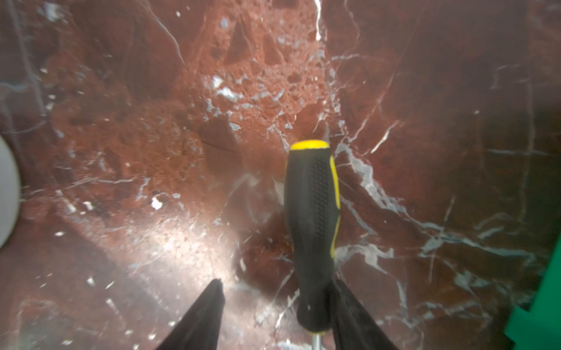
The horizontal offset in the image from the tool tip to the screwdriver at x=313, y=218 is 1.8 cm right.
From the lens, the screwdriver at x=313, y=218 is about 8.3 cm away.
Pointing the TCP at the screwdriver at x=313, y=218 means moving it in the image up.
